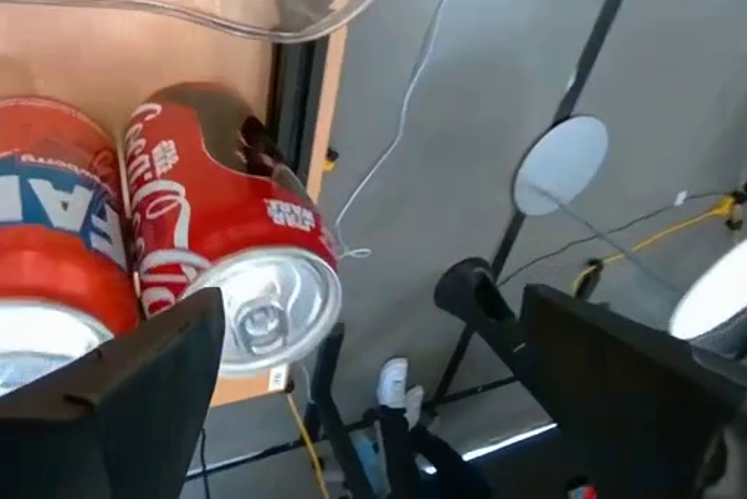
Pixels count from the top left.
Annotating this image, I draw a line starting at the red Fanta can at [3, 249] and ending at the gripper. Does it head left or right?
Answer: right
If the image is turned a quarter turn counterclockwise, does the red Fanta can at [3, 249] end up higher or lower than the Coca-Cola can at [237, 249]?
Answer: lower
Which side of the image centre is crowded by the Coca-Cola can at [237, 249], left or right?
Answer: left
